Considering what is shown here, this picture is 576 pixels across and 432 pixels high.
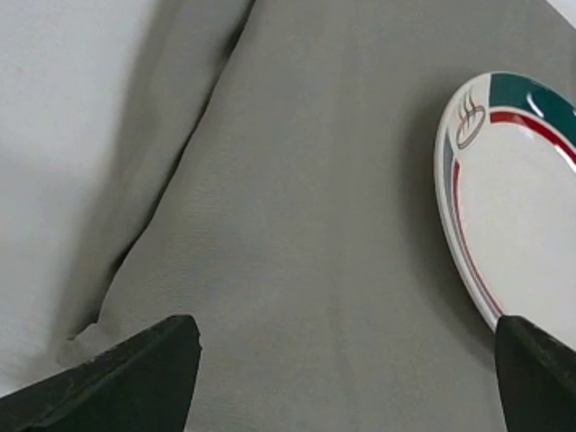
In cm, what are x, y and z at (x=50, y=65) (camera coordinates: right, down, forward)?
(-8.8, -5.6, 25.6)

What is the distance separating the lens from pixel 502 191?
35.4 centimetres

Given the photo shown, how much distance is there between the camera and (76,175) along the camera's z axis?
243 mm

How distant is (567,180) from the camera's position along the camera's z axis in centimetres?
39.2

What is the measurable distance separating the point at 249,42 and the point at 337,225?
0.09 metres

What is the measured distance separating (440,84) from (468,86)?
0.059ft

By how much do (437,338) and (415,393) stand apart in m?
0.03

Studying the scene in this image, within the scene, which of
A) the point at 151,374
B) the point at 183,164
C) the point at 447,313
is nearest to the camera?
the point at 151,374

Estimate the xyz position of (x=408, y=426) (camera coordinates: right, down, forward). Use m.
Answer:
(0.051, 0.090, 0.261)

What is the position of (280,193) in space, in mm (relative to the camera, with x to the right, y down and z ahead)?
(-2, -9, 270)

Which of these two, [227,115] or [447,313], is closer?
[227,115]

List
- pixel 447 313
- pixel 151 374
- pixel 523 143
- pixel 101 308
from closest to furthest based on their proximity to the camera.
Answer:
1. pixel 151 374
2. pixel 101 308
3. pixel 447 313
4. pixel 523 143

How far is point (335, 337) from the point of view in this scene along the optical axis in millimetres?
260

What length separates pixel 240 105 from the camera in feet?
0.89

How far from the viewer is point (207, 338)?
0.23m

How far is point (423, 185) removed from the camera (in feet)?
1.06

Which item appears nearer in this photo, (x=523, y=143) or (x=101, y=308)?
(x=101, y=308)

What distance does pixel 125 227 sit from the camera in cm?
22.7

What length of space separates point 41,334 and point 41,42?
11.2 centimetres

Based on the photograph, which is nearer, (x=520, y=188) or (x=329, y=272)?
(x=329, y=272)

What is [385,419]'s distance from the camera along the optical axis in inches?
10.10

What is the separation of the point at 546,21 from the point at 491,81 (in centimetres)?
11.1

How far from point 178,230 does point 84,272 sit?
0.114 feet
